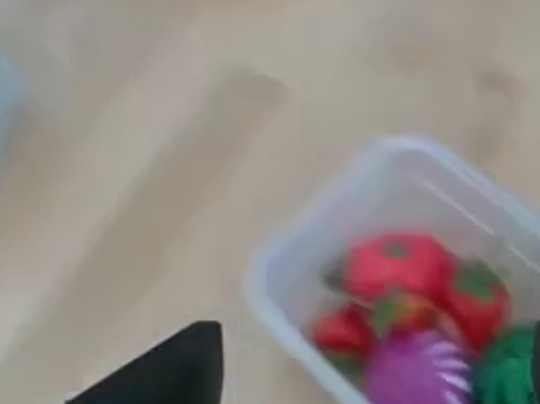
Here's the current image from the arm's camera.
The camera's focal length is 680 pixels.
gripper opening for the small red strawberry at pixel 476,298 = 3.4 centimeters
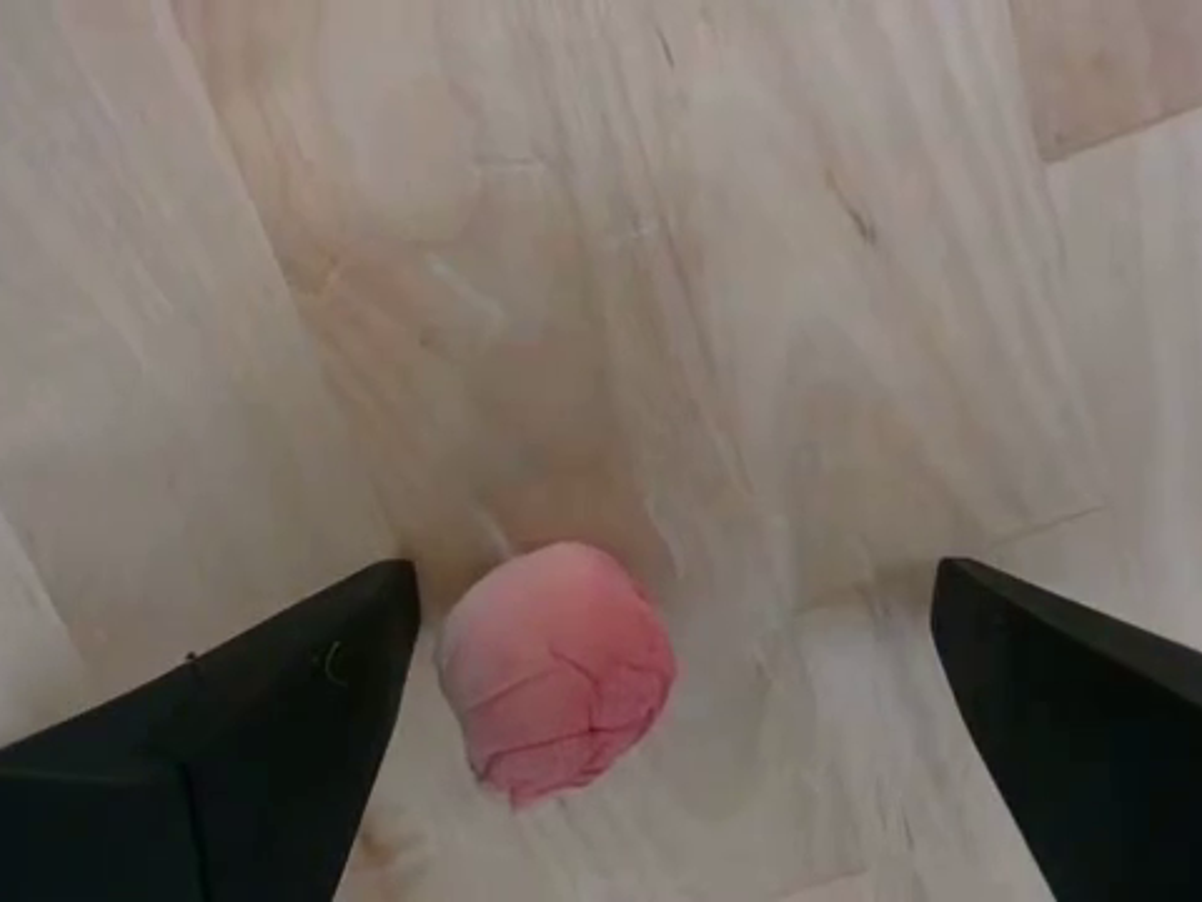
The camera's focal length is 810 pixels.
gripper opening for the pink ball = 2.5 centimeters
